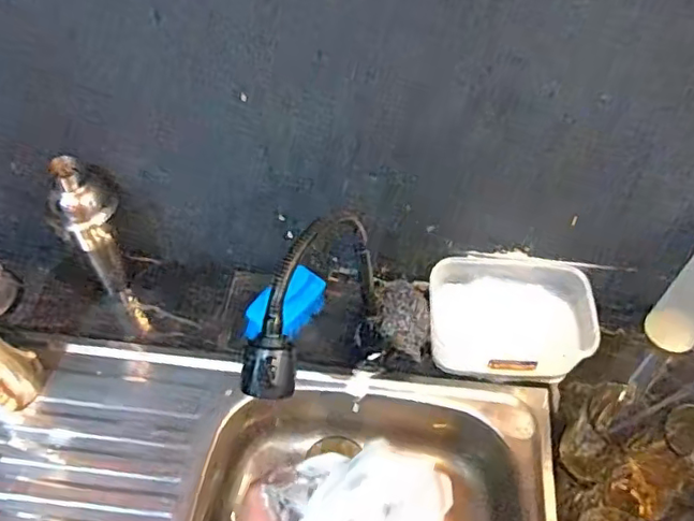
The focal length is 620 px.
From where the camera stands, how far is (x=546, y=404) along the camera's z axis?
760 millimetres

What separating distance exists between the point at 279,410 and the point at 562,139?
48.8cm

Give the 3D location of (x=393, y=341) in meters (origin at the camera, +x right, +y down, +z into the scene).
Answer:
(0.058, 0.103, 0.768)

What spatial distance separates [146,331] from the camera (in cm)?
84.4

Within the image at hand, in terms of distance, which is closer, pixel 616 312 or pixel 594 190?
pixel 594 190

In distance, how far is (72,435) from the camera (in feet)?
2.394

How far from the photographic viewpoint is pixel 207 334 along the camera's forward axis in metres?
0.832

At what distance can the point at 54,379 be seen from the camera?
768 millimetres

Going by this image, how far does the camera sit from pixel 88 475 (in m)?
0.693

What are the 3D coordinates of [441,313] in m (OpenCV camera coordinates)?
(0.121, 0.070, 0.794)

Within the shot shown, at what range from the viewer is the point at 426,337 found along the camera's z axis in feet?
2.581

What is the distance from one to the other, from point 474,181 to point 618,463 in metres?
0.353

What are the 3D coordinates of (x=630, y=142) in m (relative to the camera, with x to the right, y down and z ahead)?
(0.291, -0.118, 0.655)

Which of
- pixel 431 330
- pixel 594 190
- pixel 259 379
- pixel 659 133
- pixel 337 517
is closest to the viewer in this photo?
pixel 337 517

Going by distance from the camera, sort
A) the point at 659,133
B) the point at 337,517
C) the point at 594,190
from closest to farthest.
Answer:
the point at 337,517 < the point at 659,133 < the point at 594,190

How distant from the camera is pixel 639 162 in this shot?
67.3 cm

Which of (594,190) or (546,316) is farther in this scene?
(546,316)

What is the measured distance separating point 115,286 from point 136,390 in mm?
144

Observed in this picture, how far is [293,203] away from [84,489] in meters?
0.415

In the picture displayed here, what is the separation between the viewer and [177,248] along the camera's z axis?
2.784ft

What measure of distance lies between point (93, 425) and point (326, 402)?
30.6cm

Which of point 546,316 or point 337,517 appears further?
point 546,316

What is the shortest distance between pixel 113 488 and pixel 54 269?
0.314m
